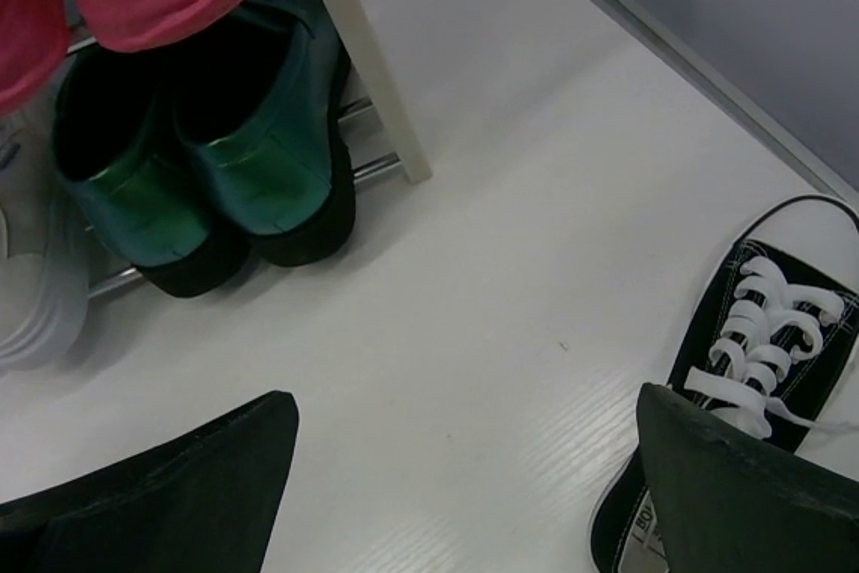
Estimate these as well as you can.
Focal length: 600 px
Operator: From the wrist camera, does the red shoe at [139, 5] show up left or right of the gripper? Tell me briefly.
Robot: Left!
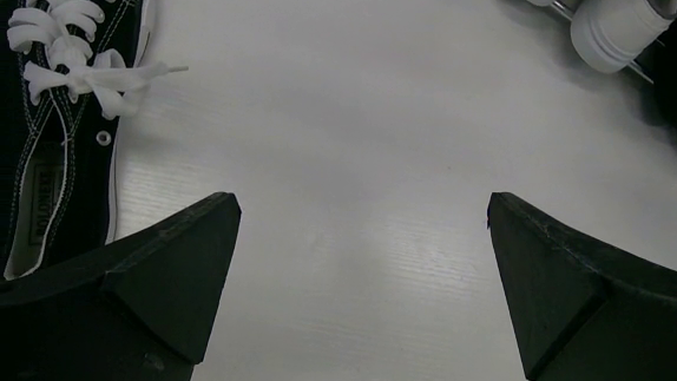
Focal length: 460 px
Operator: From the wrist camera, does the black shoe at [77, 0] show up left or right of the gripper? Tell me briefly.
Robot: Left!
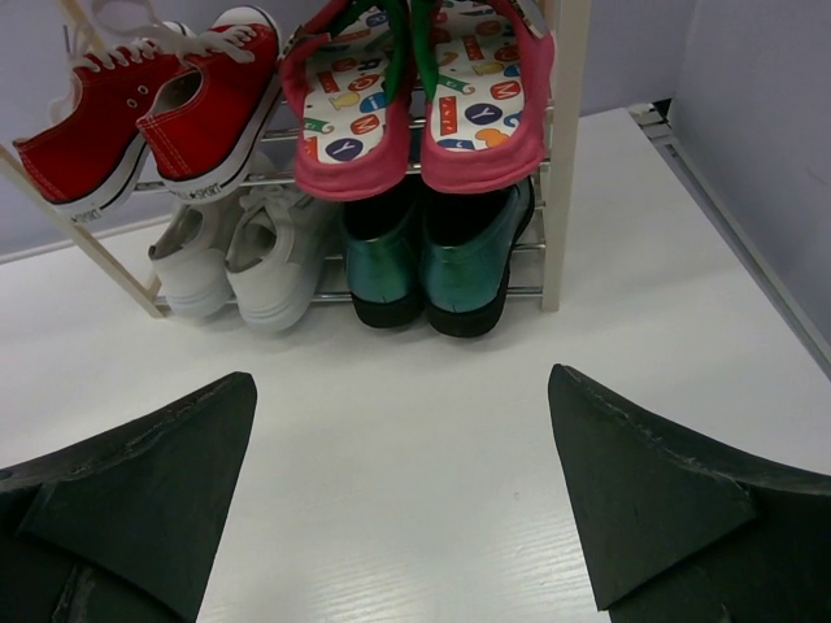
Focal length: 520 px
Operator: From the wrist camera, does the red sneaker at [209, 117] show up left or right of the gripper? Tell me briefly.
Robot: Left!
